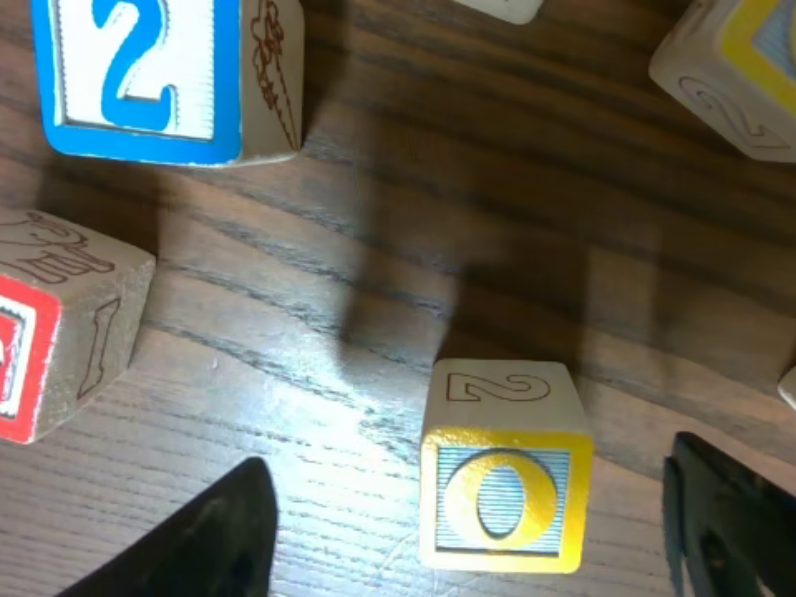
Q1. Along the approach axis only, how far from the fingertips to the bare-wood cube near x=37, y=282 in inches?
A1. 0.3 in

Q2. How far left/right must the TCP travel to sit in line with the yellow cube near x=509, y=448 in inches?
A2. right by 0.4 in

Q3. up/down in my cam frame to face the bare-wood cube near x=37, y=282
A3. up

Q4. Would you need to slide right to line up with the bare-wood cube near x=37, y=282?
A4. no

